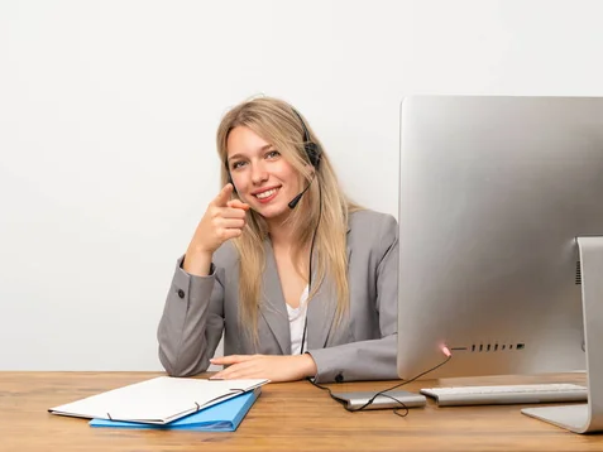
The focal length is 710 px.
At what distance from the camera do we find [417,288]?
42.1 inches

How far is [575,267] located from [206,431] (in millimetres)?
606

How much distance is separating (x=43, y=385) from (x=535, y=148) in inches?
39.9

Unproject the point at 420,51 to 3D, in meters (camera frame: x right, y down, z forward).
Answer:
(0.39, -0.57, 2.32)

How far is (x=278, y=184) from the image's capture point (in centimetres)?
200

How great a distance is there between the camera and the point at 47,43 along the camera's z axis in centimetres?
229

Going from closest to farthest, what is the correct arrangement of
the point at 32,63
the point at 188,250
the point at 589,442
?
the point at 589,442 < the point at 188,250 < the point at 32,63

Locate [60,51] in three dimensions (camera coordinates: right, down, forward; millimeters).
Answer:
(-790, -573, 2288)

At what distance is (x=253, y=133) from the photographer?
1995 mm

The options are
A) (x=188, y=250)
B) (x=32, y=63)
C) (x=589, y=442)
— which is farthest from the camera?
(x=32, y=63)

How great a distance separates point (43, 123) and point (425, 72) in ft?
4.12

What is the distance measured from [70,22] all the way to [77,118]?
31 cm

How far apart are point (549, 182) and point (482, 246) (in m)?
0.14

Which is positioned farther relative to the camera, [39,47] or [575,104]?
[39,47]

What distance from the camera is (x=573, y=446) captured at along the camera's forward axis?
967 mm

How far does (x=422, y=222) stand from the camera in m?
1.06

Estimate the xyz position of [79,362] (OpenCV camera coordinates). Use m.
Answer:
(-0.74, 0.46, 2.32)

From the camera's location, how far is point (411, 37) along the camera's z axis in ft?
7.60

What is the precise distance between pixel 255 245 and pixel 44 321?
82 centimetres

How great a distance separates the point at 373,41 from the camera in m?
2.31

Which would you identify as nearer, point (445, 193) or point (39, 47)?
point (445, 193)

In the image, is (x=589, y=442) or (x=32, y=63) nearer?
(x=589, y=442)

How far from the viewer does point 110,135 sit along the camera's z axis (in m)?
2.29
